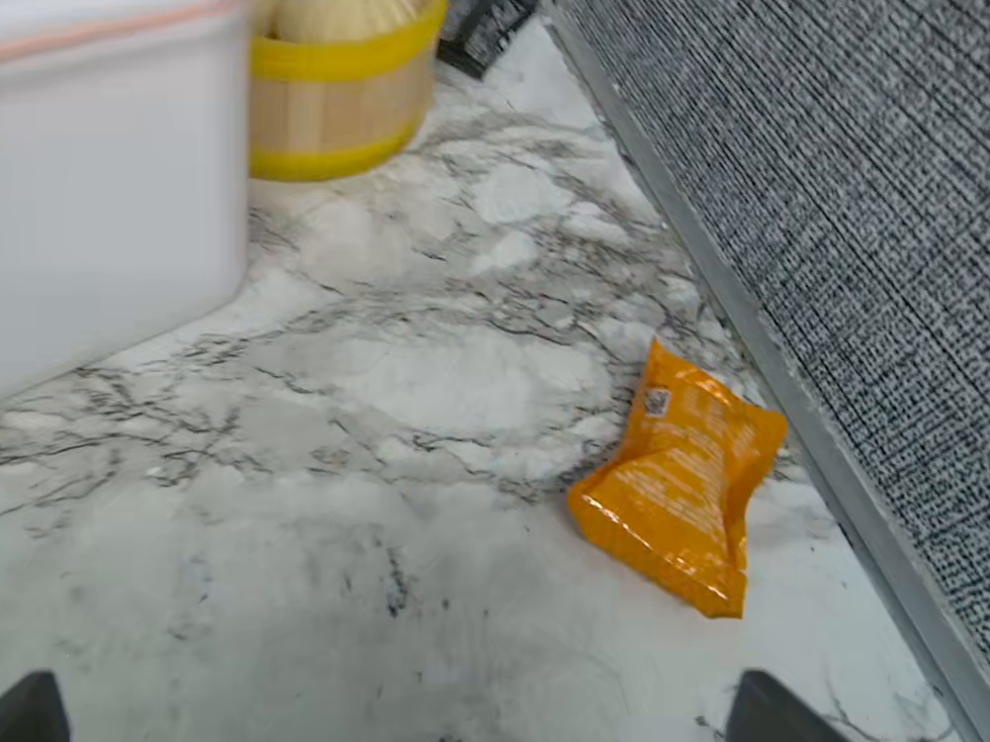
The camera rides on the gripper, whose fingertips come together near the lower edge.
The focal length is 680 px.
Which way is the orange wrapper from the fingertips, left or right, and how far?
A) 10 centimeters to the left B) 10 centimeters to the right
B
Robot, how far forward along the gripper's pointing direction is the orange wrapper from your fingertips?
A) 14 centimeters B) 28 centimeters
A
